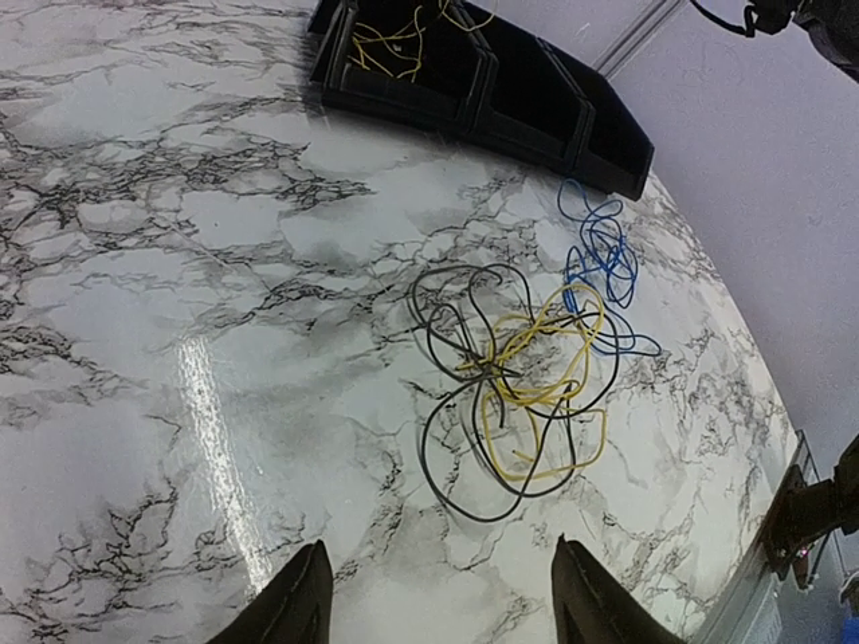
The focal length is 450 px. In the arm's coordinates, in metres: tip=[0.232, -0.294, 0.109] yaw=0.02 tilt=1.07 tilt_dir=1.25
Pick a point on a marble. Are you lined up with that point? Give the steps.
Marble: pixel (219, 383)
Going straight down, the gripper lands at: (319, 567)
Gap right in the picture ~ -0.053 m
Gap up in the picture ~ 0.073 m
Picture right, in the arm's axes = (cos(yaw), sin(yaw)) = (cos(0.02), sin(0.02)) = (1.000, 0.020)
Picture up, in the arm's axes = (-sin(yaw), cos(yaw)) = (-0.020, 1.000)
Move = gap right * picture right + gap up * picture up = -0.053 * (1.000, 0.020) + 0.073 * (-0.020, 1.000) = (-0.054, 0.072) m
Goal = tip + move = (0.232, -0.294) + (-0.054, 0.072) = (0.178, -0.222) m
Length of the move = sqrt((-0.054)**2 + 0.072**2) = 0.090 m
Lined up (within 0.02 m)? 0.090 >= 0.02, so no
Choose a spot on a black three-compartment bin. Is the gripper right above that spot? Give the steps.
Black three-compartment bin: pixel (561, 99)
Going straight down, the gripper lands at: (319, 567)
Gap right in the picture ~ 0.163 m
Gap up in the picture ~ 0.391 m
Picture right, in the arm's axes = (cos(yaw), sin(yaw)) = (cos(0.02), sin(0.02)) = (1.000, 0.020)
Picture up, in the arm's axes = (-sin(yaw), cos(yaw)) = (-0.020, 1.000)
Move = gap right * picture right + gap up * picture up = 0.163 * (1.000, 0.020) + 0.391 * (-0.020, 1.000) = (0.155, 0.394) m
Goal = tip + move = (0.232, -0.294) + (0.155, 0.394) = (0.387, 0.100) m
Length of the move = sqrt(0.155**2 + 0.394**2) = 0.423 m
Lined up (within 0.02 m)? 0.423 >= 0.02, so no
